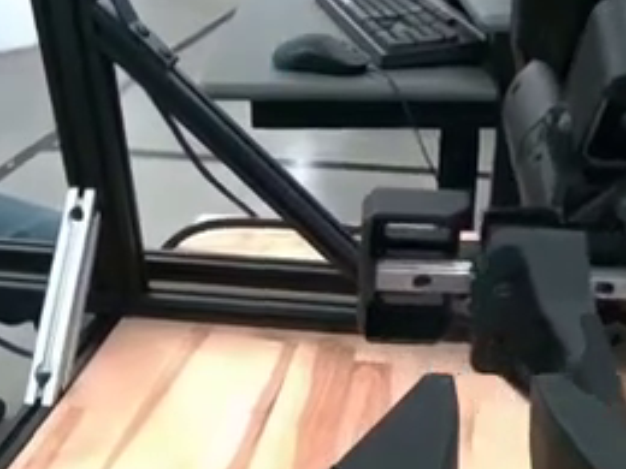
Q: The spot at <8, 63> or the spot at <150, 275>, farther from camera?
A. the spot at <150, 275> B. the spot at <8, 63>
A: B
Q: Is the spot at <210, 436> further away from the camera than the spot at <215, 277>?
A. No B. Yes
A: A
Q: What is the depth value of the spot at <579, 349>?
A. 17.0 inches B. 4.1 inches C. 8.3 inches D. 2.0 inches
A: C
